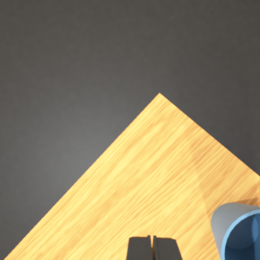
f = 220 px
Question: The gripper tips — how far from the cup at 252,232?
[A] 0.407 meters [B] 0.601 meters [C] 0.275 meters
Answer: C

